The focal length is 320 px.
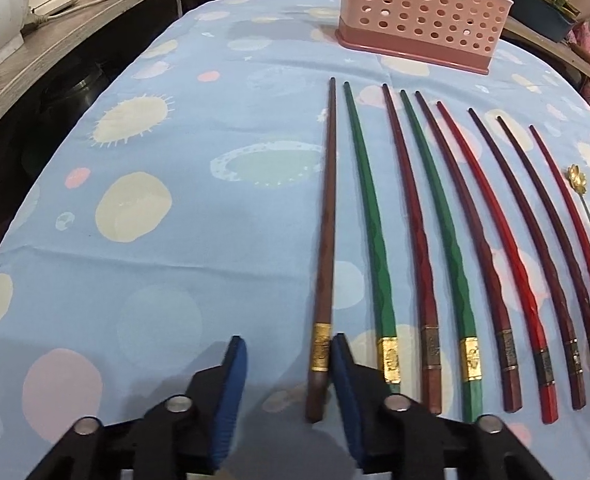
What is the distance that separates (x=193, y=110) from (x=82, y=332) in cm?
16.6

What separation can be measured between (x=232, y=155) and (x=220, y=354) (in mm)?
116

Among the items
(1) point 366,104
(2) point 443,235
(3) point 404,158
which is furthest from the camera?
(1) point 366,104

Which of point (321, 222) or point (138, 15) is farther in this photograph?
point (138, 15)

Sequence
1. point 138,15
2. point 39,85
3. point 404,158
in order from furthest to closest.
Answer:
point 138,15
point 39,85
point 404,158

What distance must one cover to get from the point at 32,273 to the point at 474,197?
10.59 inches

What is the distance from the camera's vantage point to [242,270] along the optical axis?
143 millimetres

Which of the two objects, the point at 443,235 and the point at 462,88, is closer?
the point at 443,235

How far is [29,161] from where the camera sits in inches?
16.06

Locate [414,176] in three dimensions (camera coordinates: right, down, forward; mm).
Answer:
(73, -39, 181)

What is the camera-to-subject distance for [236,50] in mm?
272

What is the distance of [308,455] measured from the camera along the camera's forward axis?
0.10 meters

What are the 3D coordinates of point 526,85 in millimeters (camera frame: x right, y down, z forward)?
(303, -208, 298)

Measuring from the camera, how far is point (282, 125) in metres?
0.20

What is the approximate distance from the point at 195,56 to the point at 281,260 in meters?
0.24

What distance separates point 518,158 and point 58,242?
1.082ft

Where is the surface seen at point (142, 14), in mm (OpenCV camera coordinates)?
(-272, -418, 421)

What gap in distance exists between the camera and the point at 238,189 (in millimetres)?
169

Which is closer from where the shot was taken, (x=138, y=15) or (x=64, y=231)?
(x=64, y=231)

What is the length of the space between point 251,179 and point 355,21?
0.23 meters

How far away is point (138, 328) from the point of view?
0.12 m

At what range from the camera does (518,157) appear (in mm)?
205

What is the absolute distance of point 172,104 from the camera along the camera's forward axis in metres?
0.22
